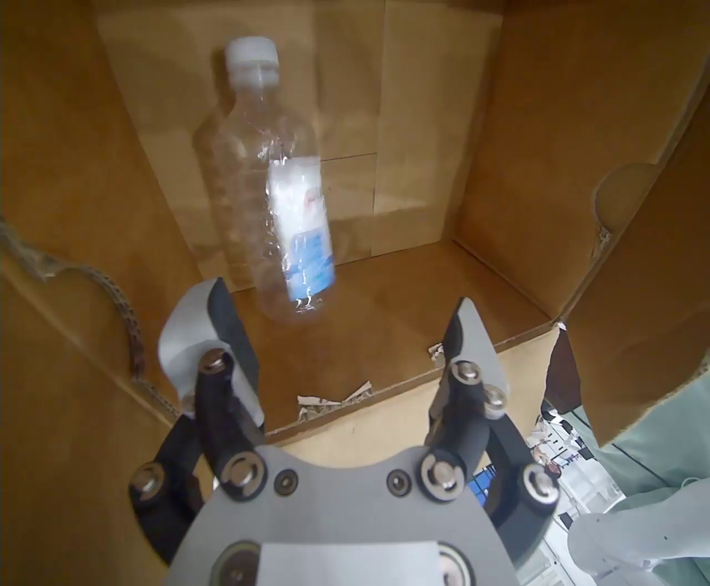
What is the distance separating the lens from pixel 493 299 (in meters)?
0.239

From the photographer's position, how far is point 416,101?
0.216 meters

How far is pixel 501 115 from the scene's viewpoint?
203 millimetres

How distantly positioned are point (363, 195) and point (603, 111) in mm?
176

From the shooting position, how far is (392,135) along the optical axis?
227 mm

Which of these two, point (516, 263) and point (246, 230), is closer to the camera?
point (246, 230)

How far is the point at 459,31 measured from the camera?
192mm

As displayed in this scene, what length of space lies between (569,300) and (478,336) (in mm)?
157

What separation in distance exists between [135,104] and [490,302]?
11.96 inches

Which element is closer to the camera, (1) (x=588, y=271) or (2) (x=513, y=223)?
(1) (x=588, y=271)

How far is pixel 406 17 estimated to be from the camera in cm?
17.6

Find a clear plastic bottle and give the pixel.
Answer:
(267, 189)

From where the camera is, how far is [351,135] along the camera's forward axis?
0.215 meters

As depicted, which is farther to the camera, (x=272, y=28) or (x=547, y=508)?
(x=272, y=28)

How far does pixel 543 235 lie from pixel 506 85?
0.118m

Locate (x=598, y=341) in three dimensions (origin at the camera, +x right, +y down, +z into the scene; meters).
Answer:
(0.193, 0.034, 0.191)

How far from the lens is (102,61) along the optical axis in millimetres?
131

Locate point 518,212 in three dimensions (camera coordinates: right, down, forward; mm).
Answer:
(145, -70, 216)
